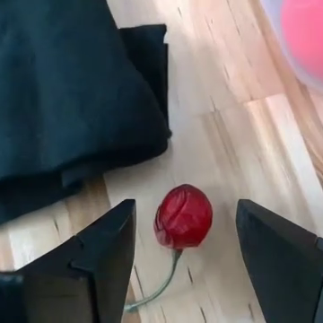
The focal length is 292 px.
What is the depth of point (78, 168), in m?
0.097
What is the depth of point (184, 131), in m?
0.127
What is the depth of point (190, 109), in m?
0.129
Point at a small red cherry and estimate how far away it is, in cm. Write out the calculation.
Pixel: (182, 216)
Endpoints: (169, 248), (198, 189)
Size in the image = √((198 − 169)² + (248 − 189)²) = 66 px
Actual size ≈ 2.4 cm
Depth = focal length × actual size / size in the image = 292 × 2.4 / 66 = 10.6 cm
